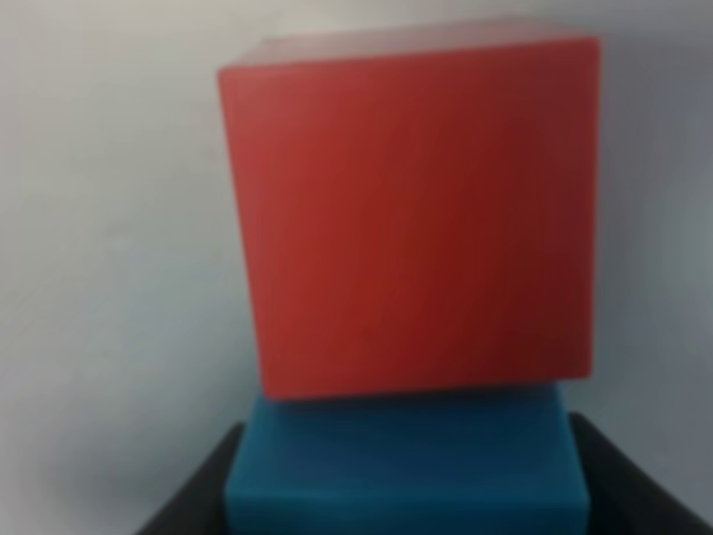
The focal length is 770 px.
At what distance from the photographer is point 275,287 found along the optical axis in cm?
9.4

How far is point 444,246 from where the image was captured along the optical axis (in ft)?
0.303

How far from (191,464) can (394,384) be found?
0.214 ft

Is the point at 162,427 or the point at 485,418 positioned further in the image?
the point at 162,427

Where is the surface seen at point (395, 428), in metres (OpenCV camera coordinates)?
(0.005, 0.021, 0.103)

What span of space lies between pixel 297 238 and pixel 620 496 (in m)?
0.054

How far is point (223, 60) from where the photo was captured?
0.122 meters

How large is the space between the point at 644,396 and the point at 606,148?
0.161 ft

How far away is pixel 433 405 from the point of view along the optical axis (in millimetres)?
106

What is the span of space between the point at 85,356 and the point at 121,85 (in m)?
0.048

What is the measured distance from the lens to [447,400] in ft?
0.351

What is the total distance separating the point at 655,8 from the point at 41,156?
10.0 centimetres

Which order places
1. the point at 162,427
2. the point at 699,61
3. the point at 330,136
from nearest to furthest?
the point at 330,136 → the point at 699,61 → the point at 162,427

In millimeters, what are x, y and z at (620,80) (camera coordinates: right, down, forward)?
(43, -30, 125)

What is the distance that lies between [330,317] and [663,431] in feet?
0.167

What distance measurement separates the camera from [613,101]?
12.6 centimetres

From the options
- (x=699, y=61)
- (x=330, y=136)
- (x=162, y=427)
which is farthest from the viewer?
(x=162, y=427)

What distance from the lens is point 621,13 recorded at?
0.121 metres

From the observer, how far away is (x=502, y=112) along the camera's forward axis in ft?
0.285

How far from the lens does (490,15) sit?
0.120 meters

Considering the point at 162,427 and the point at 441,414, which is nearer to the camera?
the point at 441,414

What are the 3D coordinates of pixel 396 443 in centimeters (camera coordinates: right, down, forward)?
(0.5, 2.3, 10.0)
